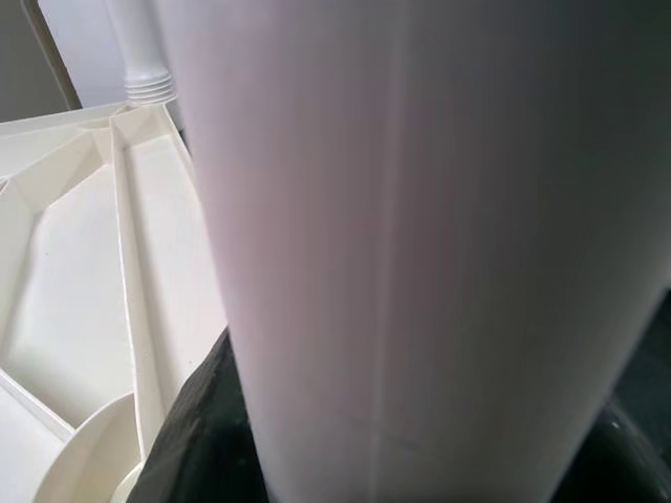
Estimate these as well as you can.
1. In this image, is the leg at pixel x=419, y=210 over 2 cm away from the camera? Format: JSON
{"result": true}
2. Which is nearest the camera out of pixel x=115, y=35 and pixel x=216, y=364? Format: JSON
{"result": "pixel x=216, y=364"}
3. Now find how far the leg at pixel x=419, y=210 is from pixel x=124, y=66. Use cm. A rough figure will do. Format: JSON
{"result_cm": 40}
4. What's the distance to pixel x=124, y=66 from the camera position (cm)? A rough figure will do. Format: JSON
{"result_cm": 36}
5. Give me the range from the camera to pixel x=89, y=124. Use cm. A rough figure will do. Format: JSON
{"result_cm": 35}
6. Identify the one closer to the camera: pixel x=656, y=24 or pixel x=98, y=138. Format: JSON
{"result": "pixel x=656, y=24"}
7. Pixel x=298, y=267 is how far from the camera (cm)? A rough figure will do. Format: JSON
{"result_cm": 5}
